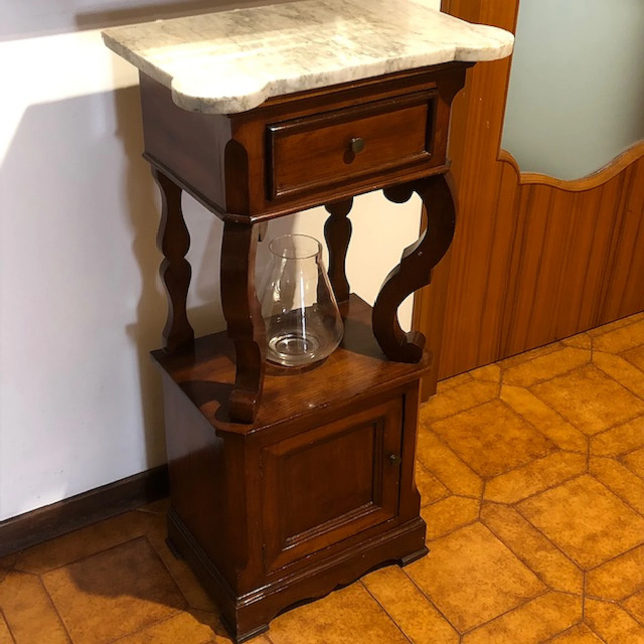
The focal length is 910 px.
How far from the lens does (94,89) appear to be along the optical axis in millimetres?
1677

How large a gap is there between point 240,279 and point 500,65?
1081mm

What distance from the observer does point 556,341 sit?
2.82m

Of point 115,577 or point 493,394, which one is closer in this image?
point 115,577

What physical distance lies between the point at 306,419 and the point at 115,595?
0.62m

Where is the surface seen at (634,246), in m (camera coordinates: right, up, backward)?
(0.96, 0.23, -2.81)

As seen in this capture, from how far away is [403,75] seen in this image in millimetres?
1433

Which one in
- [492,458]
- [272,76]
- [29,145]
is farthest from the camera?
[492,458]

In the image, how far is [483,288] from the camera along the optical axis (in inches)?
99.5

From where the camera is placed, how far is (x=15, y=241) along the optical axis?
1.73 m

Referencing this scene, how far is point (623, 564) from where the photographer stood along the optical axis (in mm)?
2016

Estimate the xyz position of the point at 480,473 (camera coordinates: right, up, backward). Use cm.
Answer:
(40, -38, -228)

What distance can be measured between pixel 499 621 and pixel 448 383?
856 mm

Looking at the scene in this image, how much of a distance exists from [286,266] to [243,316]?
29 cm

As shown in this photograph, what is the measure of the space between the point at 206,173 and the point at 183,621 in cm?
96

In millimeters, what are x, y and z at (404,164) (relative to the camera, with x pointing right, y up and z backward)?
(137, 263, -1518)

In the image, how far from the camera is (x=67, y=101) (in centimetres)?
166

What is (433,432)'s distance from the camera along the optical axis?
242cm

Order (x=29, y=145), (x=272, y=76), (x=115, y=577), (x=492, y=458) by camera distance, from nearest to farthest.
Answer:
(x=272, y=76), (x=29, y=145), (x=115, y=577), (x=492, y=458)

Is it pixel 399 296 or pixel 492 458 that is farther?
pixel 492 458

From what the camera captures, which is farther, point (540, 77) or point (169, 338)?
point (540, 77)

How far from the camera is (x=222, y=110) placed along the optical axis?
4.03 ft

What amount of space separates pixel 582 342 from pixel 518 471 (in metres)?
0.69
